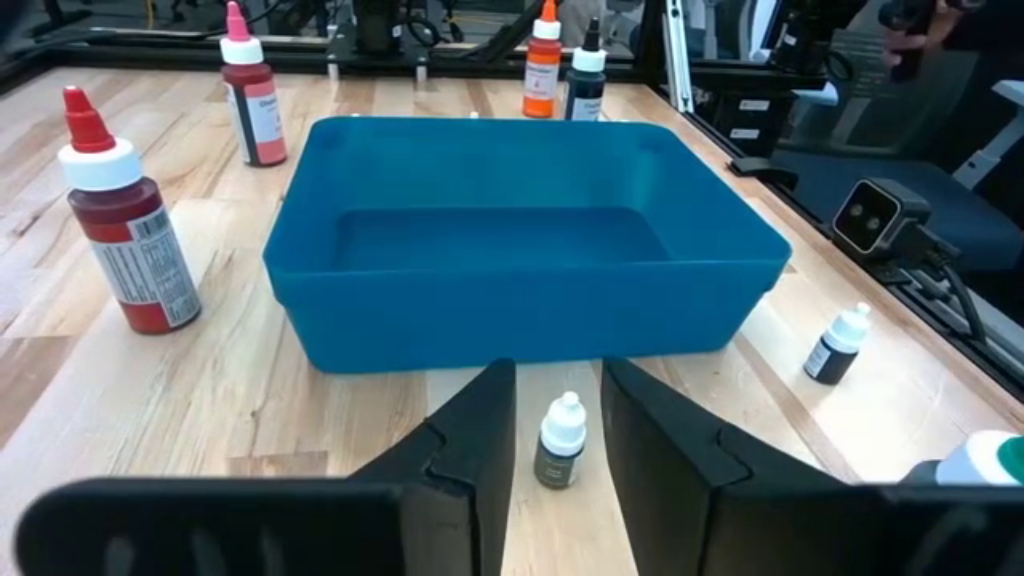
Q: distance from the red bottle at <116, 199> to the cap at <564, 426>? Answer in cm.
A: approx 22.0 centimeters
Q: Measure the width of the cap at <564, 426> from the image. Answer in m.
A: Looks like 0.016 meters.
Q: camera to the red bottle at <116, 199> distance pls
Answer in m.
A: Around 0.229 meters.
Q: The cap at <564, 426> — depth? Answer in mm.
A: Around 201 millimeters.
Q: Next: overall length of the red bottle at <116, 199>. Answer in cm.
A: It's about 11.6 centimeters long.
